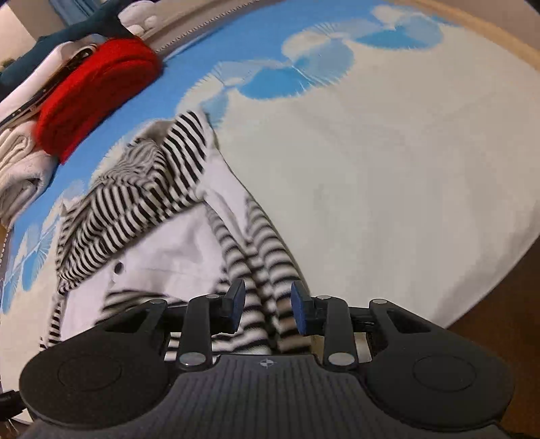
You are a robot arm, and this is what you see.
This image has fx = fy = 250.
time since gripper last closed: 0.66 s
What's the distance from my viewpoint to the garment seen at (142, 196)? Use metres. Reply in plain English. Measured from the camera, the garment seen at (142, 196) is 0.341 meters away.
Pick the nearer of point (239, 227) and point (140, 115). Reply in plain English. Comparing point (239, 227) and point (140, 115), the smaller distance from the camera belongs to point (239, 227).
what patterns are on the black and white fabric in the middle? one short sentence It has stripes and polka dots.
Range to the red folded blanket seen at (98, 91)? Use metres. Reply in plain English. The red folded blanket seen at (98, 91) lies at roughly 0.670 meters from the camera.
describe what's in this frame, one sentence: A black gripper is in front of a black and white patterned cloth item spread on a pale surface with blue areas, with folded fabrics including a red one at the upper left.
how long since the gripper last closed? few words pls 0.66 s
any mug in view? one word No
